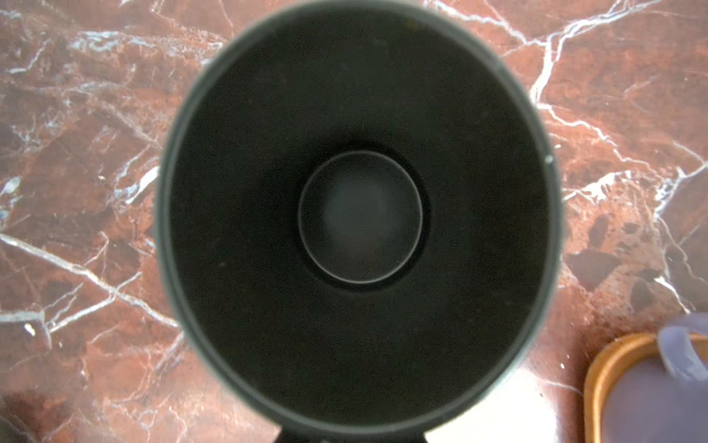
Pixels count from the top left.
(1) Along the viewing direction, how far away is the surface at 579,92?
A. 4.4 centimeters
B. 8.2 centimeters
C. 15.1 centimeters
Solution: C. 15.1 centimeters
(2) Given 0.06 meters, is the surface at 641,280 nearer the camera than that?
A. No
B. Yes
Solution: A. No
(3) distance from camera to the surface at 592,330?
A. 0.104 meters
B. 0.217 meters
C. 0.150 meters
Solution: C. 0.150 meters
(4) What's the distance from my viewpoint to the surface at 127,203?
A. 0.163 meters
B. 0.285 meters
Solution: A. 0.163 meters
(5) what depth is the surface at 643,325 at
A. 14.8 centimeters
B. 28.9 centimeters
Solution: A. 14.8 centimeters
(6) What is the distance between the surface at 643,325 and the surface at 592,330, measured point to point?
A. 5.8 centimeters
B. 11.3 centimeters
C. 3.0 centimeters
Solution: C. 3.0 centimeters
